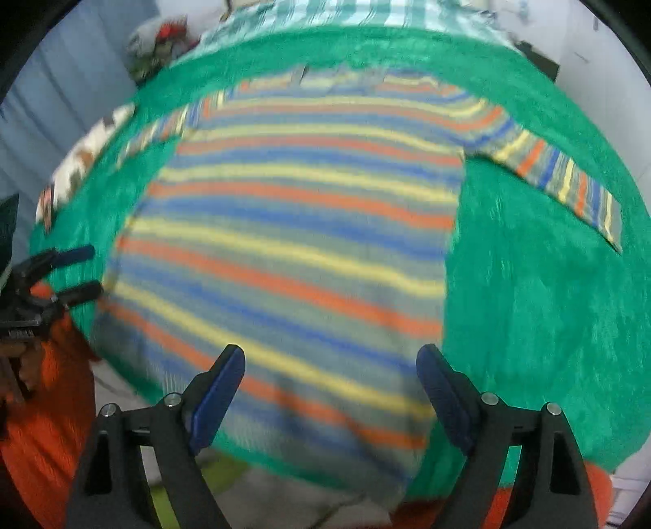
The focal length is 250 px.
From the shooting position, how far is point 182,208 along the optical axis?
20.4cm

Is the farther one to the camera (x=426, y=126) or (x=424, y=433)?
(x=426, y=126)

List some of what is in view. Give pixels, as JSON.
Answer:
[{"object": "patterned pillow", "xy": [85, 162]}]

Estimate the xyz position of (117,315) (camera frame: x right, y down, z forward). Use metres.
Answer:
(-0.204, 0.035, 0.173)

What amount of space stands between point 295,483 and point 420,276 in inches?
6.07

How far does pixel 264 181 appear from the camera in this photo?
0.645 ft

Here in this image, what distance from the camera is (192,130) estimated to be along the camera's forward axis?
0.274m

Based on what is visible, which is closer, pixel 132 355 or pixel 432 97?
pixel 132 355

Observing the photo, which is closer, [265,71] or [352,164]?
[352,164]

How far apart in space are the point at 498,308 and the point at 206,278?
20.6cm

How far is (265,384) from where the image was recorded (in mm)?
140

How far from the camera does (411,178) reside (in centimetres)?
17.9

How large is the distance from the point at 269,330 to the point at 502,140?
0.285 metres

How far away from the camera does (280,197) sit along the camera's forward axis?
186mm

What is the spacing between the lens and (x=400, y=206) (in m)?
0.171

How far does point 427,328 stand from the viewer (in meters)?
0.140

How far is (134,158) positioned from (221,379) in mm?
435

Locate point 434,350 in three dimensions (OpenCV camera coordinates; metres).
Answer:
(0.045, 0.031, 0.097)
